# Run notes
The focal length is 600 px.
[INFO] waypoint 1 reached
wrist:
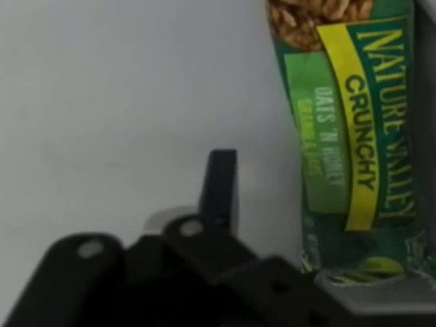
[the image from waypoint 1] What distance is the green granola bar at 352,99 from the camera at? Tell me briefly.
I'd say 16.6 centimetres.
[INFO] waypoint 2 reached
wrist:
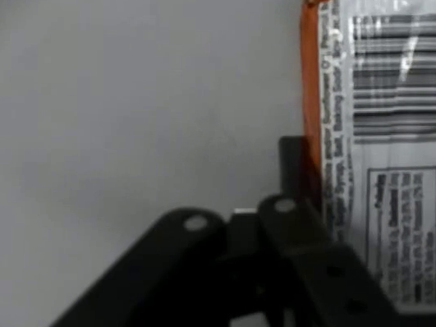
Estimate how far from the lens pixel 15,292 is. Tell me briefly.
I'd estimate 20.8 centimetres.
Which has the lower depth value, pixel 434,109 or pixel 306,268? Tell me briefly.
Pixel 306,268 is closest.
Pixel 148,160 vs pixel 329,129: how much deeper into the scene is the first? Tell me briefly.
4.2 centimetres, approximately.
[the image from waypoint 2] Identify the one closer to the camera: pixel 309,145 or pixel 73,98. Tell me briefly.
Pixel 309,145 is closer.
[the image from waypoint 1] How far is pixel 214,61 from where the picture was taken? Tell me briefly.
Looks like 20.0 centimetres.
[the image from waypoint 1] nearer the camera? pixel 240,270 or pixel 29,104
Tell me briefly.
It's pixel 240,270.
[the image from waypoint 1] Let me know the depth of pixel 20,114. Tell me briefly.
The depth is 21.5 centimetres.
